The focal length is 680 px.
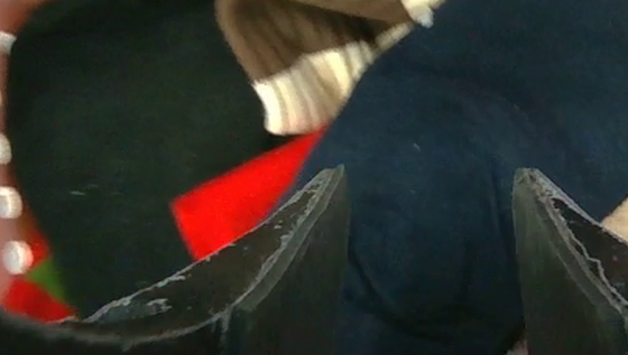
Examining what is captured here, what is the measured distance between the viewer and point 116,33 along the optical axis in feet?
0.665

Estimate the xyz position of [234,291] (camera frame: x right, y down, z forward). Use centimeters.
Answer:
(-0.9, 1.3, 8.6)

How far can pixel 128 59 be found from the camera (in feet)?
0.661

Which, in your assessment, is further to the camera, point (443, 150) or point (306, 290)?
point (443, 150)

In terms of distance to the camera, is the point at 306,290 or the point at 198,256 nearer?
the point at 306,290

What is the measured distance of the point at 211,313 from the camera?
0.077 metres

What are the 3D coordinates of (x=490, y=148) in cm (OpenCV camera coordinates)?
(4.7, -0.7, 17.5)

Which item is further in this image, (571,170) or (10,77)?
(10,77)

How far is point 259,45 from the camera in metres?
0.186

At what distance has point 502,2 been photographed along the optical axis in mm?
181

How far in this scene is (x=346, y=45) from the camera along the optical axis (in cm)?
19.9

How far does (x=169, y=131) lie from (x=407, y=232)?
2.88 inches

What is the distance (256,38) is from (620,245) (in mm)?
120

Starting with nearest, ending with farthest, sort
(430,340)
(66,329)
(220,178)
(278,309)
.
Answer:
1. (66,329)
2. (278,309)
3. (430,340)
4. (220,178)

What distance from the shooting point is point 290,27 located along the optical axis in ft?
0.630

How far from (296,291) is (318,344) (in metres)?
0.020

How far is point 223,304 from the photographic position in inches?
3.19

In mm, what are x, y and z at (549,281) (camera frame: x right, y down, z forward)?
(34, 15, 94)

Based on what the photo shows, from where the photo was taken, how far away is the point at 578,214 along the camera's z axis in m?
0.108

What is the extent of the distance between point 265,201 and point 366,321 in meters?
0.042

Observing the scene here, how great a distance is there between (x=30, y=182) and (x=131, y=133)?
28mm

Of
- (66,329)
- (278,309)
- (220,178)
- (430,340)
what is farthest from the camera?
(220,178)

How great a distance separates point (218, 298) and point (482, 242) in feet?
0.344
